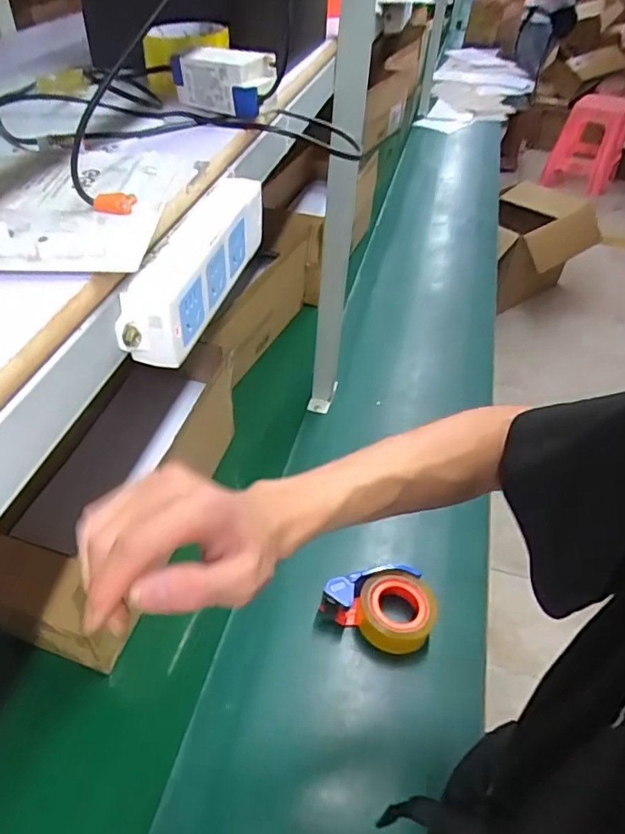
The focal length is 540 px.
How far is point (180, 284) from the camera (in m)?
0.351
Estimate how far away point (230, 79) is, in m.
0.448
